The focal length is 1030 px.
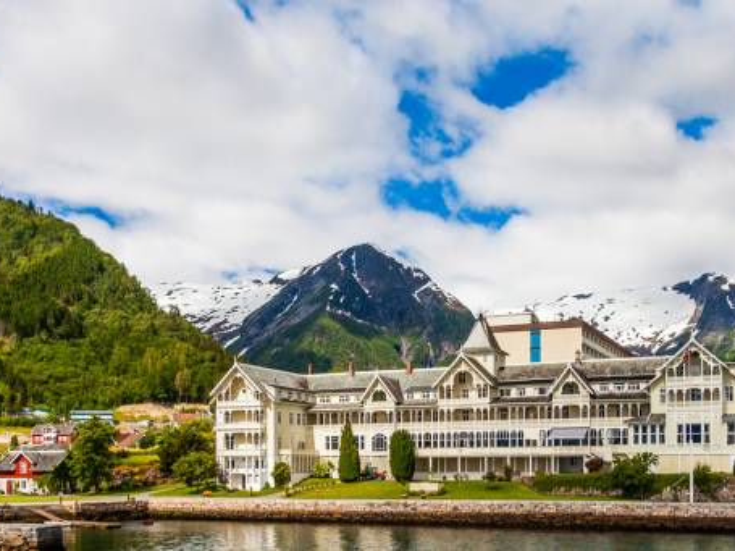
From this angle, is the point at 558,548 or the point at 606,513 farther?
the point at 606,513

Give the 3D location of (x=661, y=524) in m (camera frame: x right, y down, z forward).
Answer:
(20.94, 17.72, 74.46)

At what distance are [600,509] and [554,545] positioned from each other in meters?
12.2

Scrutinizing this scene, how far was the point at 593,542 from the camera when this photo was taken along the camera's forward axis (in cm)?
6744

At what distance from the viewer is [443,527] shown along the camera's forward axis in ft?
258

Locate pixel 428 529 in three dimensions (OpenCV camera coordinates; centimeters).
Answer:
(458, 1896, 7740)

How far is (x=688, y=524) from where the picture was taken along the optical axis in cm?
7321

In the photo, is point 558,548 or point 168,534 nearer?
point 558,548

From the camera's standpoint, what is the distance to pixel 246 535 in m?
74.9

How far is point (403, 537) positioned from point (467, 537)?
4.49 meters

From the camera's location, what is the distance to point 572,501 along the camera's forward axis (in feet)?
263

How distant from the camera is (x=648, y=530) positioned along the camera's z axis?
2895 inches

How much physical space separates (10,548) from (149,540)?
10.2m

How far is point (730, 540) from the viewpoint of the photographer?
6794cm

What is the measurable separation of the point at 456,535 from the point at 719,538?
17404mm

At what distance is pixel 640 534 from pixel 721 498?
41.3ft

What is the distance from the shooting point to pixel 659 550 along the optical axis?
206 feet

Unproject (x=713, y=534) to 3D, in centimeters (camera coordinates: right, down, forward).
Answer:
(2366, 1769, 7170)

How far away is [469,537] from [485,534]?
7.93ft

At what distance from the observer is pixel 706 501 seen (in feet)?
264
